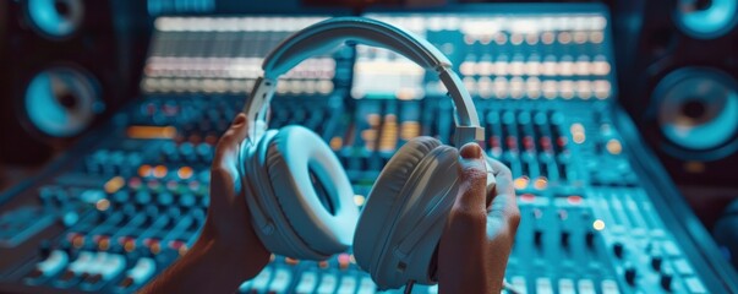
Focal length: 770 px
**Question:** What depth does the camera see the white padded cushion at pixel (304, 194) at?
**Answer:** Approximately 55.6 centimetres.

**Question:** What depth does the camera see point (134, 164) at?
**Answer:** Approximately 81.7 centimetres.

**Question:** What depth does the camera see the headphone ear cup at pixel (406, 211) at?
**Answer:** Approximately 51.0 centimetres.

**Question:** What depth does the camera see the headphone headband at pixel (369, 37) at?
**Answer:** Approximately 54.2 centimetres.

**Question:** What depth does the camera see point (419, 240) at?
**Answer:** Approximately 50.5 centimetres.

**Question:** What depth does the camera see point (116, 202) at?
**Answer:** Approximately 74.9 centimetres.

